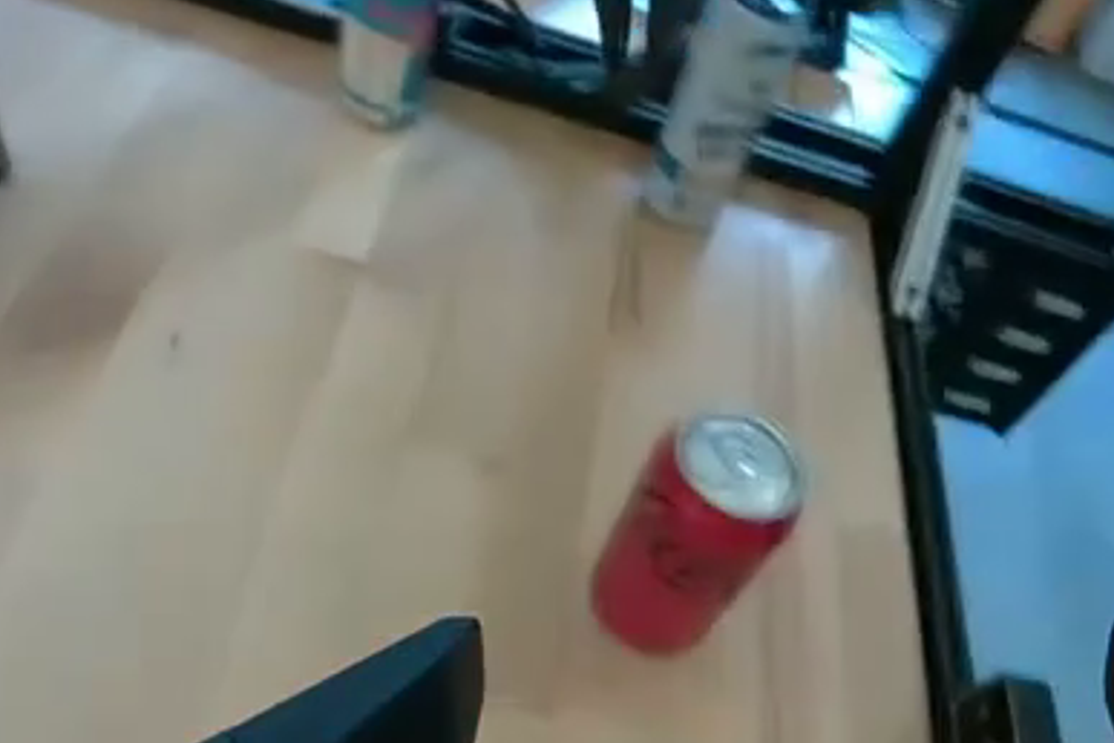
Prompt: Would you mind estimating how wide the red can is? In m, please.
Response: 0.059m

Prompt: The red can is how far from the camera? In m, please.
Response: 0.352m

